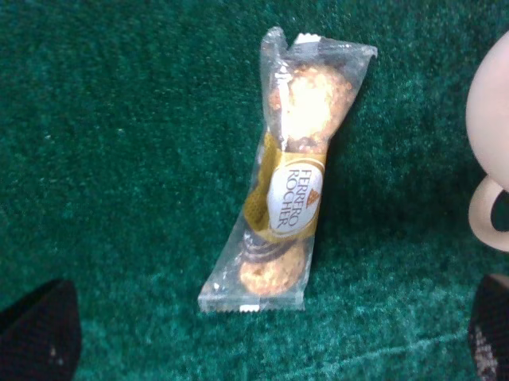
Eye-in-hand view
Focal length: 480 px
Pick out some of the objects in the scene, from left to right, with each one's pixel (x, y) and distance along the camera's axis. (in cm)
1. Ferrero Rocher chocolate pack: [310, 86], 20.0 cm
2. white cup: [487, 100], 19.9 cm

